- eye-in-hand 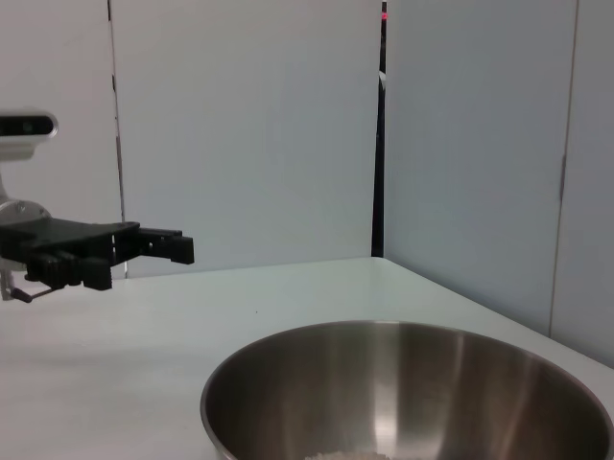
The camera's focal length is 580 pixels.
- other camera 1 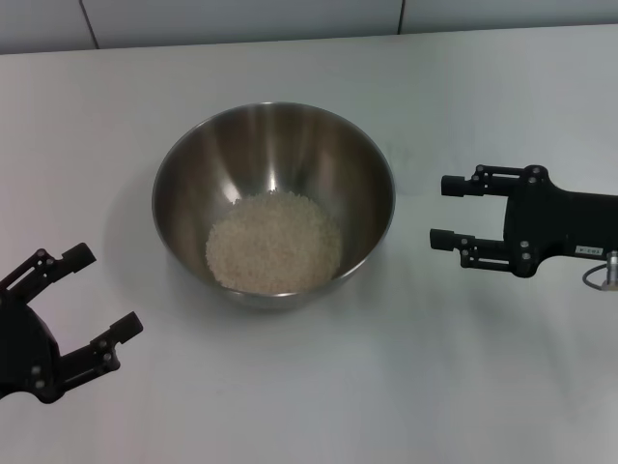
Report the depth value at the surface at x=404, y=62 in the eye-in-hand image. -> Around 91.2 centimetres.
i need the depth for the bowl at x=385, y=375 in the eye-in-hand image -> That's 42.4 centimetres.
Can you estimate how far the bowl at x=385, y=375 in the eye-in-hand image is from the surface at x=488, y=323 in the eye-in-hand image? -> Straight line: 32.7 centimetres.
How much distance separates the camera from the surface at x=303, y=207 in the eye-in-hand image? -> Maybe 94.3 centimetres.
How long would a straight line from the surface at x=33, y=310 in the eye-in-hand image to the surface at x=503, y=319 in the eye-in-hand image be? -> Around 57.9 centimetres.
